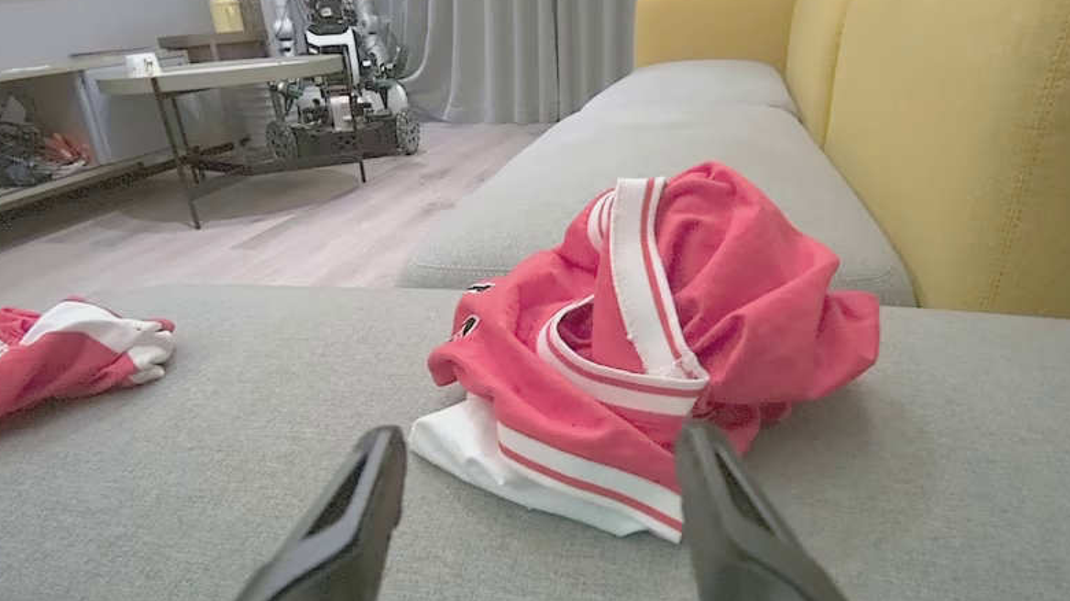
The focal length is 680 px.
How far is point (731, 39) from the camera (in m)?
2.587
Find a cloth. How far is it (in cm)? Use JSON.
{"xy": [653, 325], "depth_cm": 28.5}
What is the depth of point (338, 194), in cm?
253.2
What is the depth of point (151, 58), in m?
2.070
